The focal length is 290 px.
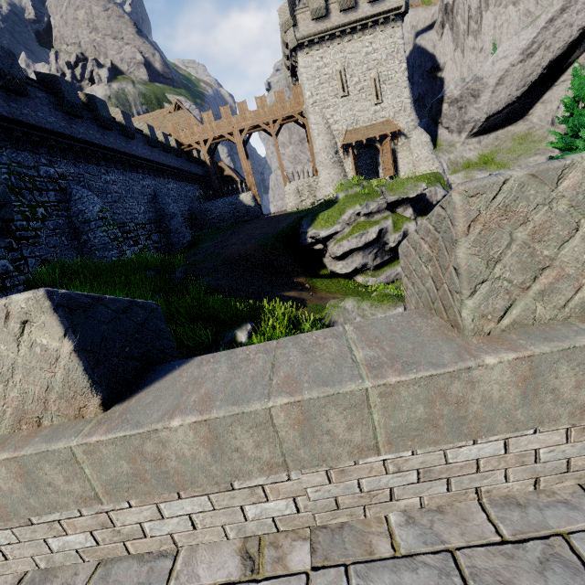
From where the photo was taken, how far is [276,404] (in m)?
1.79

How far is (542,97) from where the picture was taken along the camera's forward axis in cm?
2983

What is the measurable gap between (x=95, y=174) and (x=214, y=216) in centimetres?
1555

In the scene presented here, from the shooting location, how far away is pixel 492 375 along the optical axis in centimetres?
169

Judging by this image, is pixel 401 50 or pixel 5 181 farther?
pixel 401 50

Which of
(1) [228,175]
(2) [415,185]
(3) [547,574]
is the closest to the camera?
(3) [547,574]

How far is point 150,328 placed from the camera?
2928 millimetres

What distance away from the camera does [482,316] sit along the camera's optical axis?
1887 millimetres

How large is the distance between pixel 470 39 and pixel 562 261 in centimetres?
6187

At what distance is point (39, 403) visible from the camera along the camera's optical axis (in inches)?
84.4

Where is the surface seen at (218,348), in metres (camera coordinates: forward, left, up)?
(8.65, 2.20, -1.66)

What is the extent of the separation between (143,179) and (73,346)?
27.7 m

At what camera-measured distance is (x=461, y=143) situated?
33.2 metres

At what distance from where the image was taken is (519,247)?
69.1 inches

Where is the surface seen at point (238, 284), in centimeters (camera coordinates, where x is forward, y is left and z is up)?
(1520, 283, 40)

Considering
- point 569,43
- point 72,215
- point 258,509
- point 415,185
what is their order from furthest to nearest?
point 569,43, point 415,185, point 72,215, point 258,509

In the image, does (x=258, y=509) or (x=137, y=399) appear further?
(x=137, y=399)

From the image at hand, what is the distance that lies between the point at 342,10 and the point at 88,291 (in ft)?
105

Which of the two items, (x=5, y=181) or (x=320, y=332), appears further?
(x=5, y=181)

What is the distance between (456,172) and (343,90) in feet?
48.8

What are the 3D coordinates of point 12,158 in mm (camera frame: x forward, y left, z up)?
(13602, 13028, 6227)

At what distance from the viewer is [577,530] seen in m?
1.70

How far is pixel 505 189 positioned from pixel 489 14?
6302 cm
